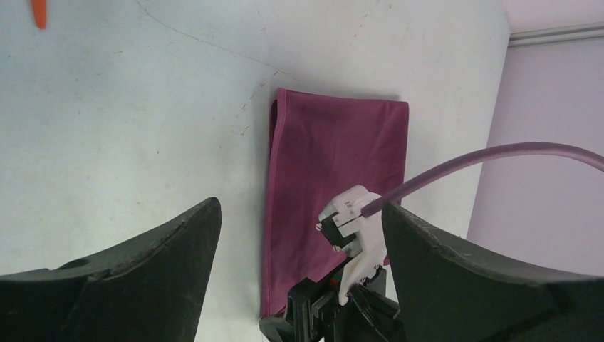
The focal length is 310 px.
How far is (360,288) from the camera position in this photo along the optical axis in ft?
0.762

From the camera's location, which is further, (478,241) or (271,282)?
(478,241)

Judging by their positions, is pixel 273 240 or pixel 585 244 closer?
pixel 273 240

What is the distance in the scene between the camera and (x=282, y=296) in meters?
0.329

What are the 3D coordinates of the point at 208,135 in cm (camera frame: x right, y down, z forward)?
(-7.5, -3.0, 24.1)

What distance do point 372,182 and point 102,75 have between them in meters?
0.323

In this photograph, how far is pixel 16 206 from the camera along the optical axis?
0.548ft

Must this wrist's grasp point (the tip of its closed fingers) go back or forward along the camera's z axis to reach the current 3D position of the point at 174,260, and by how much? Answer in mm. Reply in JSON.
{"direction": "back", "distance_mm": 52}

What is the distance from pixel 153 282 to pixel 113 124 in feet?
0.488

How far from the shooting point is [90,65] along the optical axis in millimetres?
180

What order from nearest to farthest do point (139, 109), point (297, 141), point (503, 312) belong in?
point (503, 312) → point (139, 109) → point (297, 141)

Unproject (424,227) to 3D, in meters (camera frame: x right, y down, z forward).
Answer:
(0.041, 0.019, 0.104)

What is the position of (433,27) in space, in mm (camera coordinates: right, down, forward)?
(207, -231, 484)

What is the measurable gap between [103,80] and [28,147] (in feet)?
0.181

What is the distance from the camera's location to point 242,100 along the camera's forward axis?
0.848 ft

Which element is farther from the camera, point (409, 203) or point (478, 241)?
point (478, 241)

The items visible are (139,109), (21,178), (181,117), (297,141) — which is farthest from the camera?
(297,141)

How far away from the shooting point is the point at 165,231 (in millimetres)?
102

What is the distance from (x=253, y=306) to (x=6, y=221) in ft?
0.680

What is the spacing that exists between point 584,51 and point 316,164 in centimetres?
82.9

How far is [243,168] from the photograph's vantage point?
0.271 m

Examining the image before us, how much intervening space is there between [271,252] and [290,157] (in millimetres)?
98

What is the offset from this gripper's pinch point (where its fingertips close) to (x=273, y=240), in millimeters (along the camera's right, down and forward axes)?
(-28, 50, 158)

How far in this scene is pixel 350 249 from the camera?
216 millimetres

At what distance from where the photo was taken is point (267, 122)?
0.919ft

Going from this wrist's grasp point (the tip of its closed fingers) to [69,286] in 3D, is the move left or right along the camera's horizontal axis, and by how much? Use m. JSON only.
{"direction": "left", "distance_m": 0.040}

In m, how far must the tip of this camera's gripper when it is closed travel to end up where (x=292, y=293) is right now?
0.099
